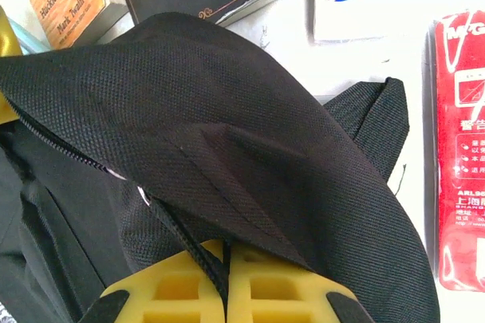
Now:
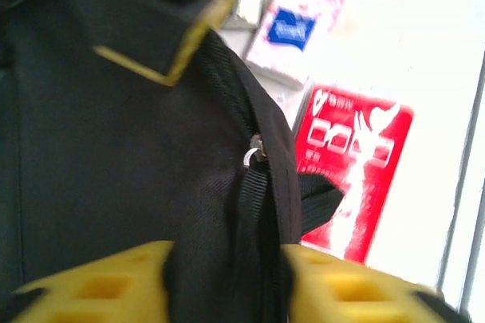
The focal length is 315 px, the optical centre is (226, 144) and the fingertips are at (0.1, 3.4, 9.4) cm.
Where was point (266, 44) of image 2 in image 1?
[332, 3]
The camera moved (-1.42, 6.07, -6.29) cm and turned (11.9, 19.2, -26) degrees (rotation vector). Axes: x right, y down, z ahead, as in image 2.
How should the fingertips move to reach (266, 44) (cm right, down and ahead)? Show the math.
In image 1: (332, 3)
Lens distortion: small
With the camera's turn undone = (332, 3) rotated by (-11.9, -19.2, 26) degrees = (254, 112)
Disparity in y = 112 - 44 = 68 px
Pixels from centre = 112 - 144 = -32 px
Depth = (focal length * move down - pixels from centre * move ahead) / disparity = (315 * 6.07 - (-32) * (-6.29)) / 68 = (1912.05 - 201.28) / 68 = 1710.77 / 68 = 25.2 cm
Right of the camera = (x - centre x) * depth / focal length = (266 - 226) * 25.2 / 315 = 3.2 cm
Down from the camera = (y - centre y) * depth / focal length = (44 - 144) * 25.2 / 315 = -8.0 cm
From the fingertips = (right, down, depth) - fingertips = (3.2, -8.0, 25.2) - (0.1, 3.4, 9.4) = (3.1, -11.4, 15.8) cm
If I closed now, would that point be between the fingertips? no
